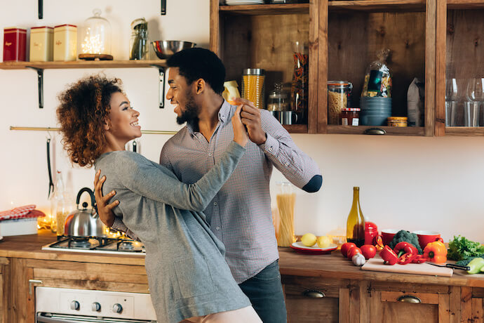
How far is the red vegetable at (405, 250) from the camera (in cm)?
221.1
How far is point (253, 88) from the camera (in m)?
2.529
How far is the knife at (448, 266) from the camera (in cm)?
210.7
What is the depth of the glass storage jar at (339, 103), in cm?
243.6
